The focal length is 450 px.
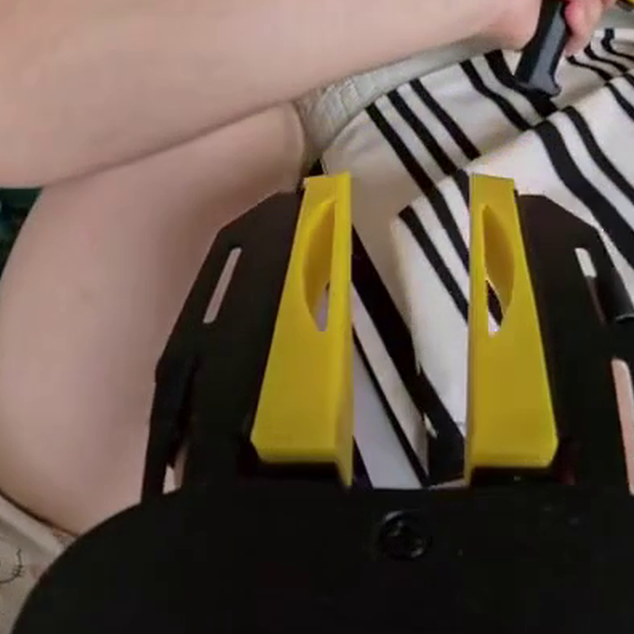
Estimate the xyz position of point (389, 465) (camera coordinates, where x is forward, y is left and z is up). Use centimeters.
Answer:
(29.5, -4.5, -9.9)

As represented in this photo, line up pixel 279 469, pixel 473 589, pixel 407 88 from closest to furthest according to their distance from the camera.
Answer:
1. pixel 473 589
2. pixel 279 469
3. pixel 407 88

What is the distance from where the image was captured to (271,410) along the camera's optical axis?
0.246 ft

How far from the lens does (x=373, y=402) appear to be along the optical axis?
312mm

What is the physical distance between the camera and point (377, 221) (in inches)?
14.21

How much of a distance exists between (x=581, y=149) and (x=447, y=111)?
0.138 metres

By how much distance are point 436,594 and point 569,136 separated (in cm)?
35.9

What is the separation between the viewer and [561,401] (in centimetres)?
6.6

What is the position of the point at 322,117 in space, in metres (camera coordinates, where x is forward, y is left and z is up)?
(0.462, -0.001, 0.216)

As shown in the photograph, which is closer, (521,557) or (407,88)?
(521,557)

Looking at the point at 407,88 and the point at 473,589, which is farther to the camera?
the point at 407,88

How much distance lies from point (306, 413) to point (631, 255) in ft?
0.983

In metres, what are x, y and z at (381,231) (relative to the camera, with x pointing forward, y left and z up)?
(0.356, -0.052, 0.068)

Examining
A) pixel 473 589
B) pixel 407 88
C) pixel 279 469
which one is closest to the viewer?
pixel 473 589

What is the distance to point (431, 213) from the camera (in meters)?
0.325

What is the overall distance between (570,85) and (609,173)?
0.112 m

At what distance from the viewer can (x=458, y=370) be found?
29.1cm

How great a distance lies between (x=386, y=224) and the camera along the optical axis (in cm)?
35.6

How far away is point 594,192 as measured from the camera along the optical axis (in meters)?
0.288

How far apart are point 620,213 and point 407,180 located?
179mm

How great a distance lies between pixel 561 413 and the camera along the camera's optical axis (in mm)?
65

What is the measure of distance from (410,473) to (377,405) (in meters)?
0.051
